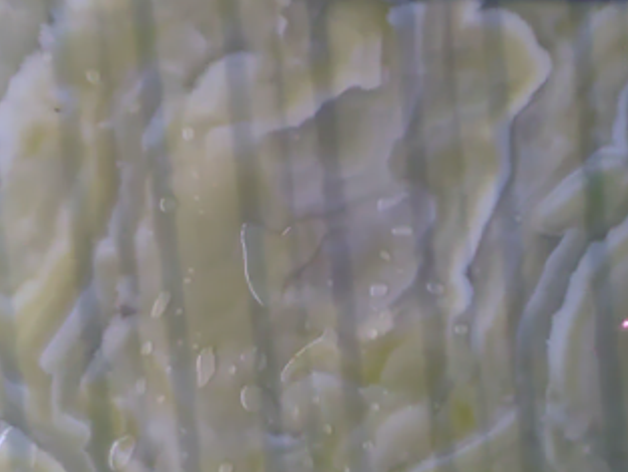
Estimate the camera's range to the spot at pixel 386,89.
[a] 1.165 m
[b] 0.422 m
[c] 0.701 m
b
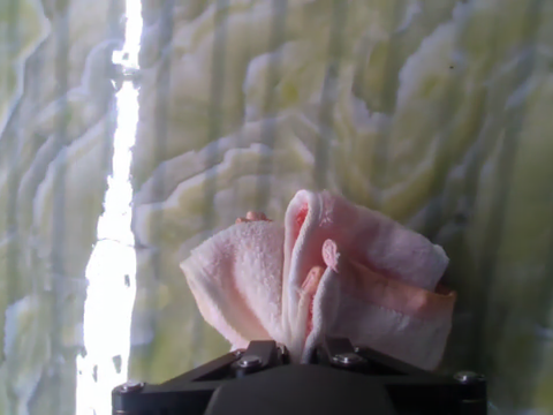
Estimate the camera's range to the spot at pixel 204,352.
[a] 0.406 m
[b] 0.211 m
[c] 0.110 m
a
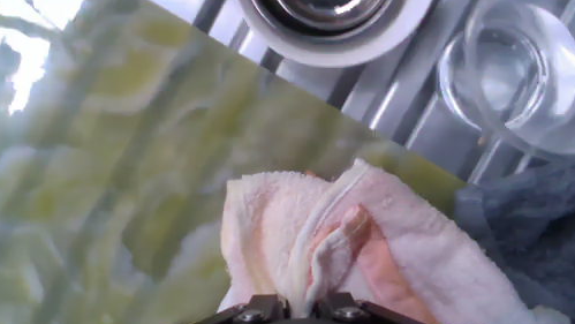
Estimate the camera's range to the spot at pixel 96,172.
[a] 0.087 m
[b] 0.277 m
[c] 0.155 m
b
